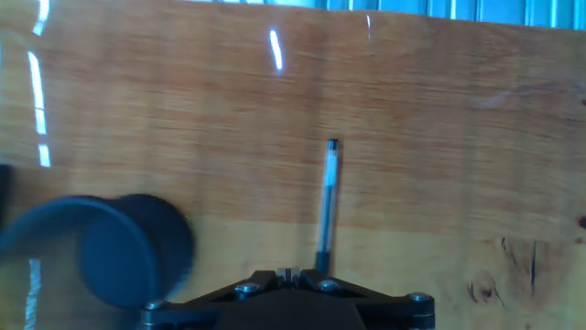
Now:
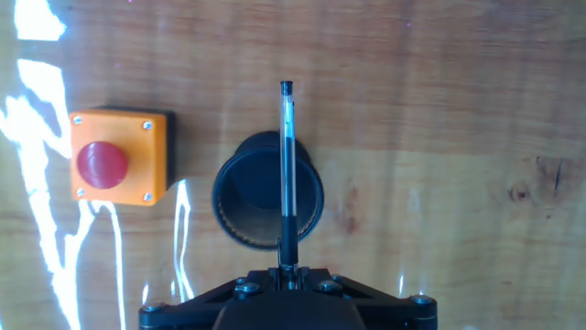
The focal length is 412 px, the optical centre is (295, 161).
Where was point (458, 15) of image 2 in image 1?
[381, 54]
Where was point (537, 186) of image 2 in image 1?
[507, 280]
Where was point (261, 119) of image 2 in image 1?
[128, 178]
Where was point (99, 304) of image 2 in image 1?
out of view
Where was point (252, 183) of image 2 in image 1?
[109, 265]
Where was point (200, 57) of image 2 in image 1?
[56, 95]
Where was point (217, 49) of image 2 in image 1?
[79, 86]
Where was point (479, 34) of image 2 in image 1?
[409, 77]
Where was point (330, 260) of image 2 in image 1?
out of view
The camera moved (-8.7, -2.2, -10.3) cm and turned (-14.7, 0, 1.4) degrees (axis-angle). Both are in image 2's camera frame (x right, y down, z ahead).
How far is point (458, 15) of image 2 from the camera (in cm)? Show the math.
Same point in image 1: (381, 54)
Lens distortion: small
Without the rotation = (381, 54) rotated by (14.7, 0, -1.4) degrees = (386, -72)
Shift in y = -72 − 15 = -87 px
Pixels from centre = -72 − 161 = -233 px
Depth = (focal length × move down − pixels from centre × move ahead) ÷ shift = (412 × (-2.2) − (-233) × (-10.3)) ÷ (-87) = (-906.4 − 2399.9) ÷ (-87) = -3306.3 ÷ (-87) = 38.0 cm
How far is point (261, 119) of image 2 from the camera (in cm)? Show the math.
Same point in image 1: (128, 178)
Lens distortion: small
Without the rotation = (128, 178) rotated by (14.7, 0, -1.4) degrees = (124, 75)
Shift in x = 124 − 261 = -137 px
Pixels from centre = 124 − 295 = -171 px
Depth = (focal length × move right − pixels from centre × move ahead) ÷ shift = (412 × (-8.7) − (-171) × (-10.3)) ÷ (-137) = (-3584.4 − 1761.3) ÷ (-137) = -5345.7 ÷ (-137) = 39.0 cm
